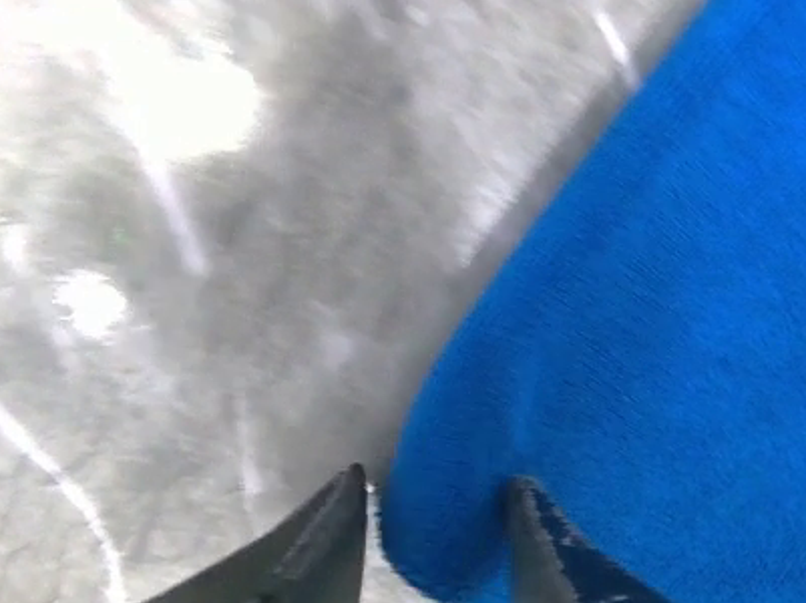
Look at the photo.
gripper advance to level with the blue towel @ [794, 348] = 2 centimeters
the blue towel @ [794, 348] left-right relation to gripper = right
